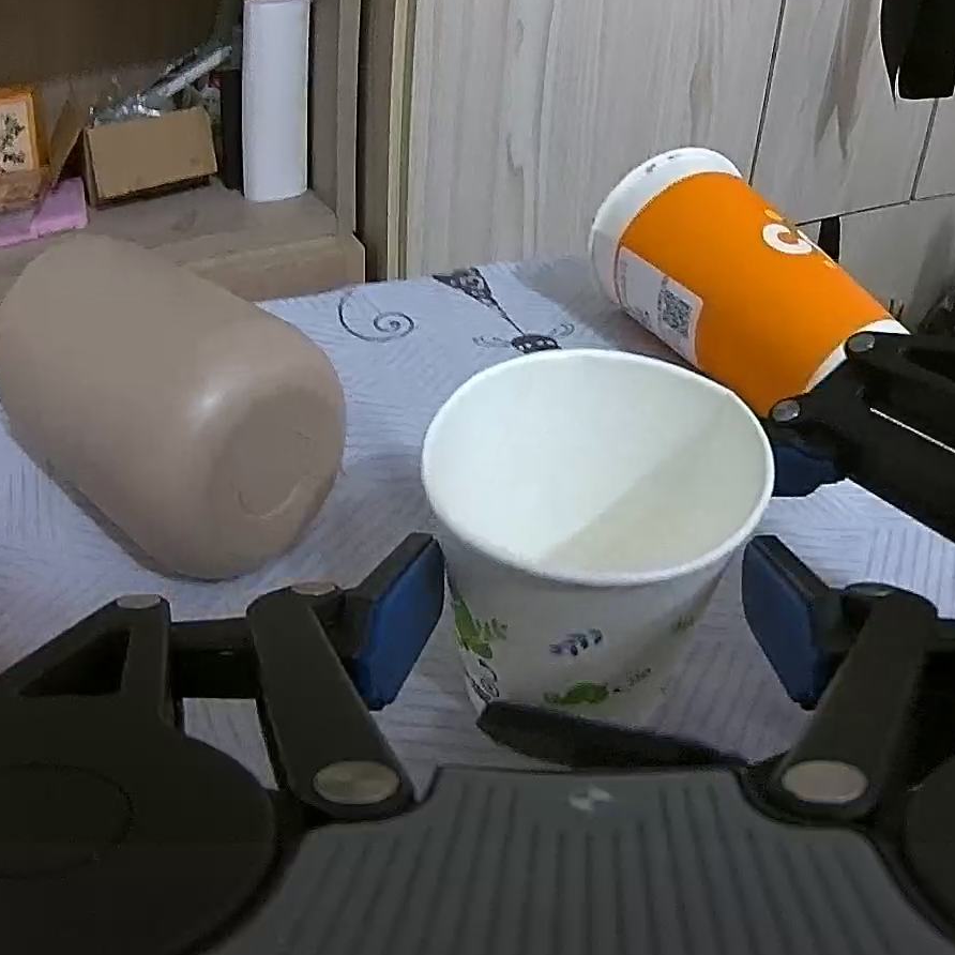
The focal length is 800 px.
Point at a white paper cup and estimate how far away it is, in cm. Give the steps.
Location: (595, 488)
Edges: (577, 710), (608, 352)
Apparent size = √((608 − 577)² + (710 − 352)²) = 359 px
Real size ≈ 7.8 cm
Distance from the camera = focal length × real size ÷ apparent size = 800 × 7.8 ÷ 359 = 17.4 cm
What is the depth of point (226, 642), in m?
0.090
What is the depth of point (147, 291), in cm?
20.2
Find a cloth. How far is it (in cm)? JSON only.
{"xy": [36, 565], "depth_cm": 19.8}
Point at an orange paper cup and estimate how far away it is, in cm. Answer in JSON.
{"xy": [696, 256], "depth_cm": 31.4}
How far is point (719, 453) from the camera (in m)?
0.165
